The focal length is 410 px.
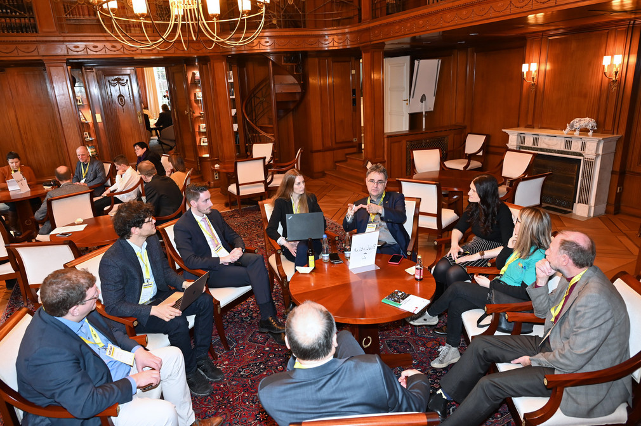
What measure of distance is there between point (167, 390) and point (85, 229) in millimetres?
2571

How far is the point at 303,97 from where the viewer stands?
9.41 m

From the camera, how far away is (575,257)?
2135 millimetres

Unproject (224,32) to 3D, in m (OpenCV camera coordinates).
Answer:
(-1.93, -3.63, 8.23)

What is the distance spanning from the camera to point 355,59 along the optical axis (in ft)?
31.0

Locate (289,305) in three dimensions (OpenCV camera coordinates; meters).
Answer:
(-0.30, 0.90, 3.98)

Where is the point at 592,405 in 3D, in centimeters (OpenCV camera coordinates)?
(132, 94, 199)

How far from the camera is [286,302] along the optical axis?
12.6ft

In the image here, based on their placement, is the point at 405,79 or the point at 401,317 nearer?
the point at 401,317

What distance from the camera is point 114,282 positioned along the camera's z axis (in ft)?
9.05

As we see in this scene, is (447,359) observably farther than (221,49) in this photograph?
No

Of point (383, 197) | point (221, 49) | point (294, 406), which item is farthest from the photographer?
point (221, 49)

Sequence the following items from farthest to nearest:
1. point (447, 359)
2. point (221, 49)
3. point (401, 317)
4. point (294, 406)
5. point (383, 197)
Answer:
point (221, 49) > point (383, 197) > point (447, 359) > point (401, 317) > point (294, 406)

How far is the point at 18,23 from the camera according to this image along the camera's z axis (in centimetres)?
723

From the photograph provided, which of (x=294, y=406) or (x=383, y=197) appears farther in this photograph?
(x=383, y=197)

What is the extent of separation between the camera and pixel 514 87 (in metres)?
7.89

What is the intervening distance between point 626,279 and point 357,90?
8.05 m

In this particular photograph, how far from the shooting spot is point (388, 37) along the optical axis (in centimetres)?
668

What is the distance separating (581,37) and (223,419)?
24.4 ft

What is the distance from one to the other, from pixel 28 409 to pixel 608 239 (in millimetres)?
6303

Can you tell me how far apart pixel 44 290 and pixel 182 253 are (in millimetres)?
1458

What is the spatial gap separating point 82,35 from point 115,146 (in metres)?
3.06

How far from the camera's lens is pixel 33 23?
7.37m
